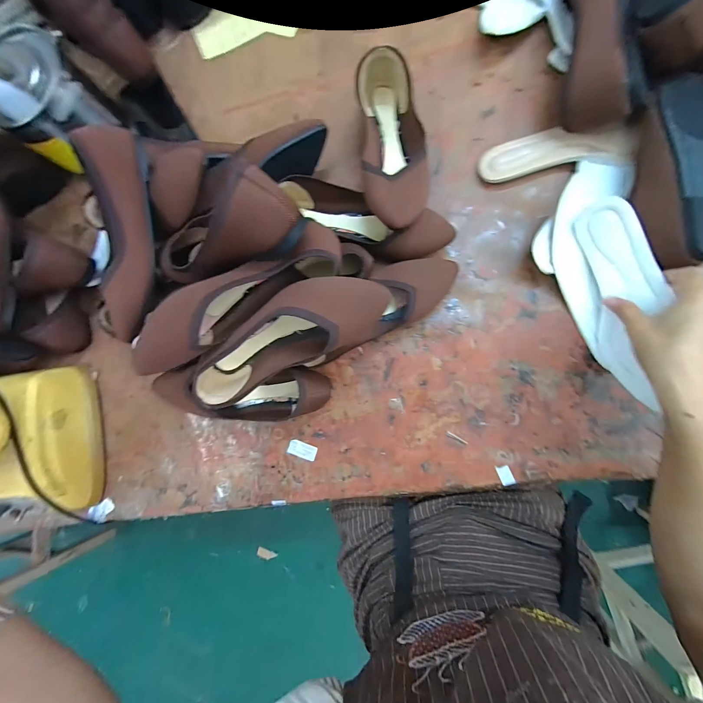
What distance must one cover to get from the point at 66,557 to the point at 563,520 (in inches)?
61.60

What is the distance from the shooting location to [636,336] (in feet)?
0.979

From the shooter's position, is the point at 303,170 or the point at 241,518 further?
the point at 241,518

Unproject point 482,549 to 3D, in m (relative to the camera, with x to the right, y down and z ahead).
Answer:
(0.166, 0.251, 0.379)

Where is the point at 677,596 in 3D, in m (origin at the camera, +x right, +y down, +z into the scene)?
(0.299, 0.224, 0.274)

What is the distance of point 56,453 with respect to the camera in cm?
41.7

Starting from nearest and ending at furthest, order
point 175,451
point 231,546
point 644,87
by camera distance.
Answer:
point 644,87 < point 175,451 < point 231,546

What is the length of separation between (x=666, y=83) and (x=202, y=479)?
763 millimetres

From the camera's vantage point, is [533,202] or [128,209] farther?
[533,202]

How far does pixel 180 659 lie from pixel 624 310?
173.5cm

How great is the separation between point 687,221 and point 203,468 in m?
0.657

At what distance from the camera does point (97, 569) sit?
125.1 centimetres

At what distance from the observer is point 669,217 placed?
0.317 metres

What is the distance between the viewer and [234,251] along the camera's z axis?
0.918ft

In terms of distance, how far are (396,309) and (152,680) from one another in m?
1.669

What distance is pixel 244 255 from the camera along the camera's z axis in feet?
0.949

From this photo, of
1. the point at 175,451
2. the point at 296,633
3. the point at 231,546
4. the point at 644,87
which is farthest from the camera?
the point at 231,546

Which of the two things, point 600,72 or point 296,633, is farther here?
point 296,633

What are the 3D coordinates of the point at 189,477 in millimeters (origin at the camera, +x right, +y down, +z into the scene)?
(-241, 188, 445)

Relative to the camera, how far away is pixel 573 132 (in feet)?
1.214

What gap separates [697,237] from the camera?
0.301 meters

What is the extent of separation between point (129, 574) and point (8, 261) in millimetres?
1371

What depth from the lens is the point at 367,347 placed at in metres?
0.415
